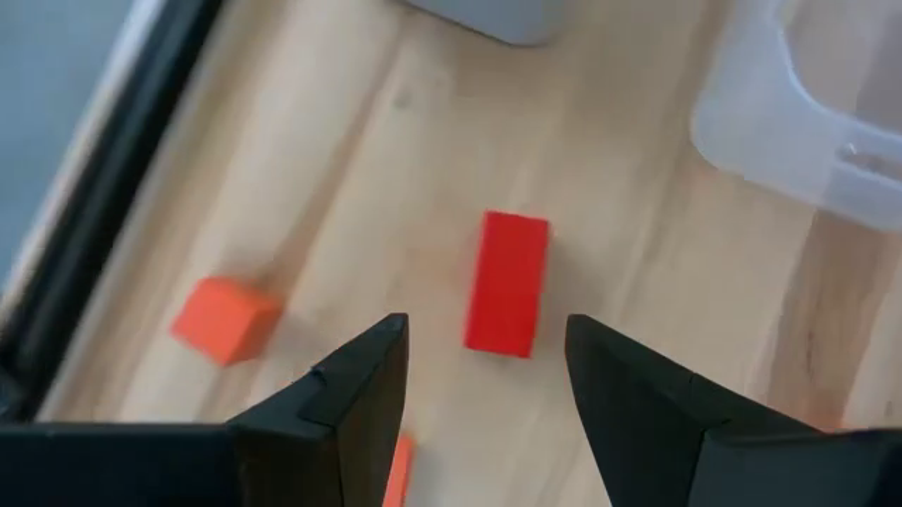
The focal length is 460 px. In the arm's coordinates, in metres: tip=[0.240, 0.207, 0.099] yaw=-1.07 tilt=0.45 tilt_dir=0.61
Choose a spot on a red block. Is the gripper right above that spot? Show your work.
Red block: at (502, 317)
Where the gripper would land: (489, 322)
Offset right in the picture ≈ 0.005 m
Offset up in the picture ≈ 0.003 m
Picture right, in the arm's axes = (cos(yaw), sin(yaw)) = (cos(-1.07), sin(-1.07)) = (0.480, -0.877)
Picture up, in the arm's axes = (-sin(yaw), cos(yaw)) = (0.877, 0.480)
Move = offset right · picture right + offset up · picture up = 0.005 · (0.480, -0.877) + 0.003 · (0.877, 0.480) = (0.005, -0.003) m
New position = tip + move = (0.240, 0.207) + (0.005, -0.003) = (0.245, 0.204) m
Distance to move = √(0.005² + (-0.003)²) = 0.006 m
Lined up (within 0.02 m)? 0.006 < 0.02, so yes
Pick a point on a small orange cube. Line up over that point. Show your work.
Small orange cube: at (230, 316)
Where the gripper would land: (489, 322)
Offset right in the picture ≈ -0.116 m
Offset up in the picture ≈ 0.003 m
Picture right, in the arm's axes = (cos(yaw), sin(yaw)) = (cos(-1.07), sin(-1.07)) = (0.480, -0.877)
Picture up, in the arm's axes = (-sin(yaw), cos(yaw)) = (0.877, 0.480)
Move = offset right · picture right + offset up · picture up = -0.116 · (0.480, -0.877) + 0.003 · (0.877, 0.480) = (-0.053, 0.103) m
New position = tip + move = (0.240, 0.207) + (-0.053, 0.103) = (0.187, 0.310) m
Distance to move = √((-0.053)² + 0.103²) = 0.116 m
Lined up to begin with (within 0.02 m)? 0.116 ≥ 0.02, so no
